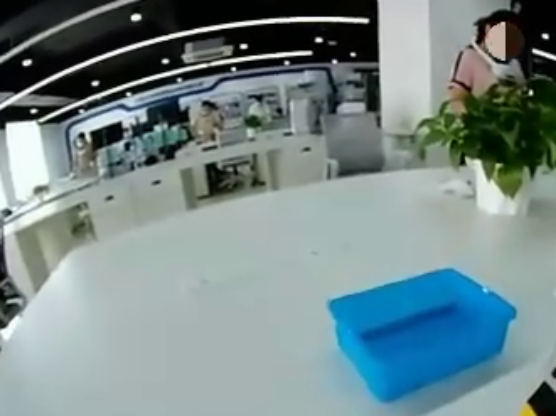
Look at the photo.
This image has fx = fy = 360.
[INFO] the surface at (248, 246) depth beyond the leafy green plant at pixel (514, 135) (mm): 160
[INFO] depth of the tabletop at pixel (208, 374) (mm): 365
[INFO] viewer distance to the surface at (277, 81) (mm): 5673
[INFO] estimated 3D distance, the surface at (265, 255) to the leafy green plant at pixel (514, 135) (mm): 521
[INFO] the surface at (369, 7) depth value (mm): 4249
